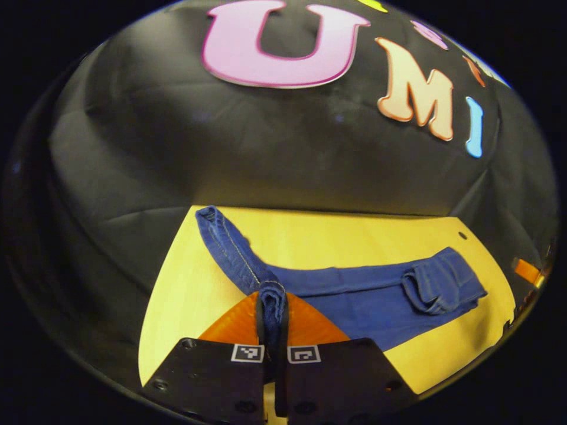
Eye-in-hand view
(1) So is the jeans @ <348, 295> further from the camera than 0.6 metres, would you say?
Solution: no
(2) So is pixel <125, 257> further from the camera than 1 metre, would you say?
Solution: no
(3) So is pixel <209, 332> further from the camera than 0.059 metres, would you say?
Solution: yes
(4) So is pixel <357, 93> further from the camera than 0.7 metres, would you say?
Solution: no
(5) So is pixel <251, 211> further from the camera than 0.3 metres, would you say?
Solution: yes
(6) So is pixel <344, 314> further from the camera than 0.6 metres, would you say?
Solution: no
